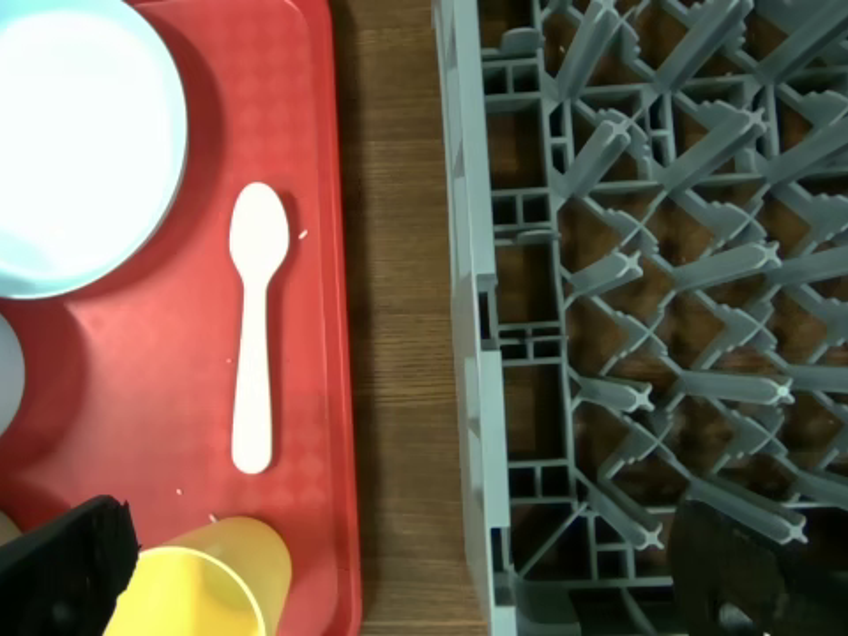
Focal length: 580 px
Prompt: To hold on to the yellow cup for as long as possible while panning, which way should the camera go, right or left?
Response: left

Prompt: If the right half of the photo were blacked out, could you still see the yellow cup?
Response: yes

